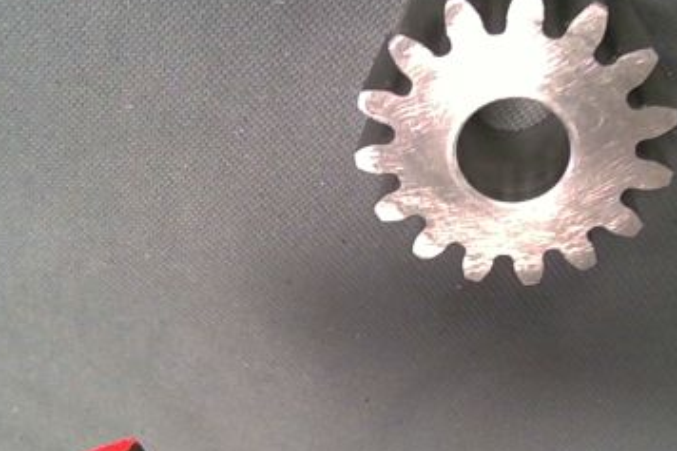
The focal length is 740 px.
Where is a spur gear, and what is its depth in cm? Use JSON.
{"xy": [512, 193], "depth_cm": 10.2}
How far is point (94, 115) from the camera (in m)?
0.124
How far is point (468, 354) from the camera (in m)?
0.148
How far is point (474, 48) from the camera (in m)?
0.089
